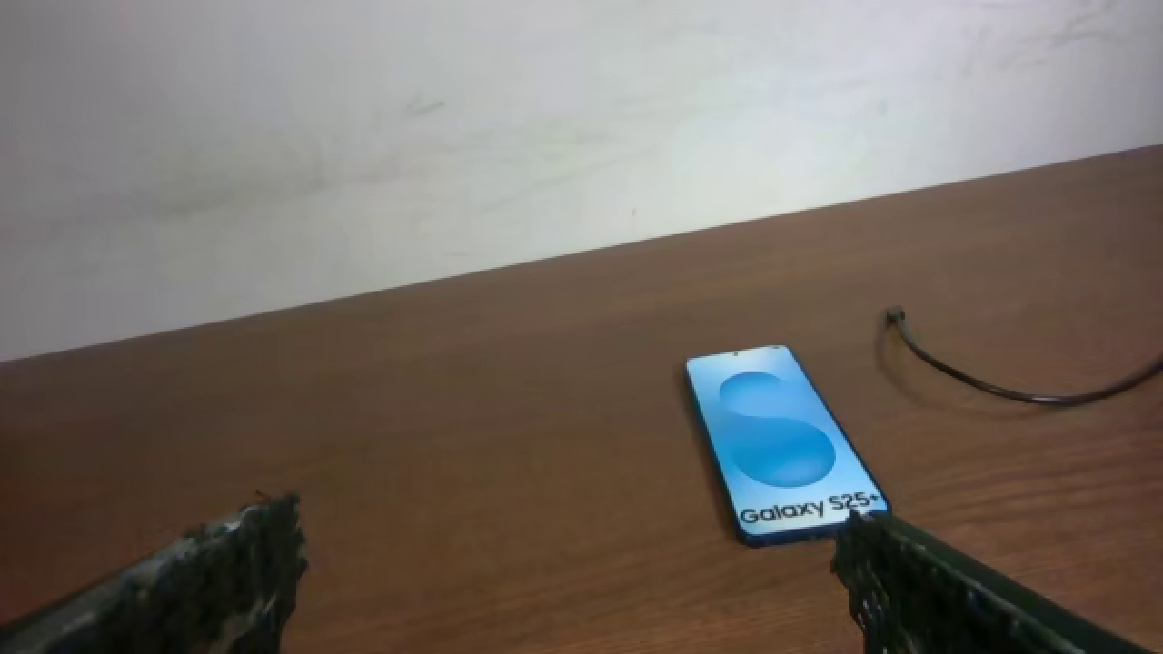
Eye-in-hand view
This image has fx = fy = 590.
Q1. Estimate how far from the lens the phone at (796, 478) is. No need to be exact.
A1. Depth: 31 cm.

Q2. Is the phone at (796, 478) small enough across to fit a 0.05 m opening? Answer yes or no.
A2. no

